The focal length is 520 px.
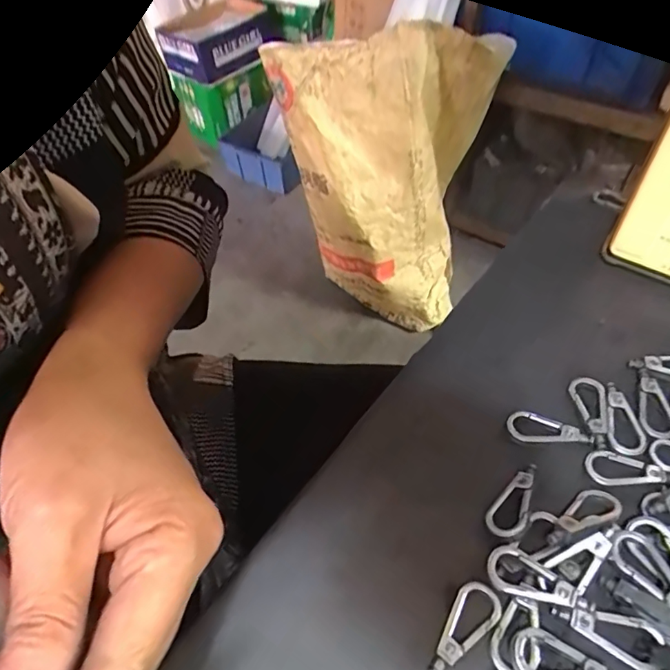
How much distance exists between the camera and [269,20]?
4.900ft

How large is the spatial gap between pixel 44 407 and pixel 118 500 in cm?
4.4

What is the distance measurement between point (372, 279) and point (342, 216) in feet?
0.55

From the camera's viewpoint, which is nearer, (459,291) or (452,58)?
(452,58)

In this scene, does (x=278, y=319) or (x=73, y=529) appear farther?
(x=278, y=319)

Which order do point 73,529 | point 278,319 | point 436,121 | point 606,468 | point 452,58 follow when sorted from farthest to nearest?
point 278,319 > point 436,121 > point 452,58 > point 606,468 > point 73,529

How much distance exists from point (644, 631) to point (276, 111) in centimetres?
156.4

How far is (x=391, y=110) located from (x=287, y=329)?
59.4 centimetres

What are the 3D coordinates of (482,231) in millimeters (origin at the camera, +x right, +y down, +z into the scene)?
(346, -242, 1220)

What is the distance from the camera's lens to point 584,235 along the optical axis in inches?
14.09

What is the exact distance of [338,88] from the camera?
0.91 meters

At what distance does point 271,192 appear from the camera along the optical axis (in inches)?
59.33

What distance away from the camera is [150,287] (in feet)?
0.84

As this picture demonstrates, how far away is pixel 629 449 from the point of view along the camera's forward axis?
0.23 metres

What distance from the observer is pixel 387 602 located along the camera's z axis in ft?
0.65

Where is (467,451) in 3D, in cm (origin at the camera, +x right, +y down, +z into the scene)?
(6.0, 5.3, 23.5)

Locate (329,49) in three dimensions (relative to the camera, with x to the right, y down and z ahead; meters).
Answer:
(-0.010, -0.475, 0.864)

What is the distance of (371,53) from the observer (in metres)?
0.86

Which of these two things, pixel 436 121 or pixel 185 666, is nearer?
pixel 185 666

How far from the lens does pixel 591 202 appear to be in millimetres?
353

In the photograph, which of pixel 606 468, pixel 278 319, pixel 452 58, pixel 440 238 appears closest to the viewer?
pixel 606 468

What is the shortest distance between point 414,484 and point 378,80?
2.677ft

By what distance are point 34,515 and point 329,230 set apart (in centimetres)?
98.2
